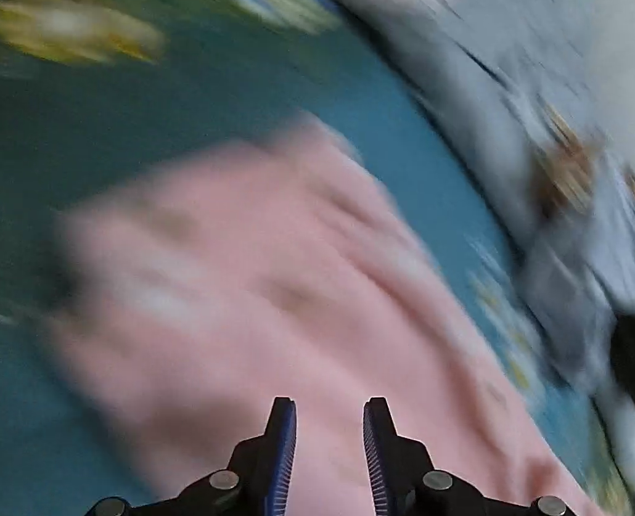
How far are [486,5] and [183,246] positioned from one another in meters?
0.497

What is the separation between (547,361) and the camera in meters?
0.389

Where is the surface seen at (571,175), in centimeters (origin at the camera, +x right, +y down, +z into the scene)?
(26.5, -9.6, 33.1)

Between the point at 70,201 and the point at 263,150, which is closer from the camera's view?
the point at 70,201

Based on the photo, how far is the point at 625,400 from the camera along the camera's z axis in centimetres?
45.8

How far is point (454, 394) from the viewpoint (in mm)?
236

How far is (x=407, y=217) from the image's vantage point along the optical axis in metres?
0.300

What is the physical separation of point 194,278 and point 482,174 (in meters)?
0.300

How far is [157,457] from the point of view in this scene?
0.147 metres

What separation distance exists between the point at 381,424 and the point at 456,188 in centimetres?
30.5

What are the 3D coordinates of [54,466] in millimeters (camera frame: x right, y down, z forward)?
(-119, 88, 120)

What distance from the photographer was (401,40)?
1.029ft

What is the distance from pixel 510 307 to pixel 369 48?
30.8cm

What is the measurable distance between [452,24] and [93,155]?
0.363 m

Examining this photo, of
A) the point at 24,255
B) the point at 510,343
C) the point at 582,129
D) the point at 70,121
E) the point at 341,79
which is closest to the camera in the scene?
the point at 24,255

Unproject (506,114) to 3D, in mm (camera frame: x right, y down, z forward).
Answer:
(208, -167, 368)

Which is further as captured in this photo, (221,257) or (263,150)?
(263,150)

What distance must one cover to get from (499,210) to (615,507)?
2.651 ft

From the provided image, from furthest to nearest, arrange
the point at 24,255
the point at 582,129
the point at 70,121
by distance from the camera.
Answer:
the point at 582,129
the point at 70,121
the point at 24,255

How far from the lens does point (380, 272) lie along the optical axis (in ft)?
0.774

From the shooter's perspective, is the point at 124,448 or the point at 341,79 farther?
the point at 341,79

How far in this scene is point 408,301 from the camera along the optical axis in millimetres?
238

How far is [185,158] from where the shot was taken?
203 millimetres
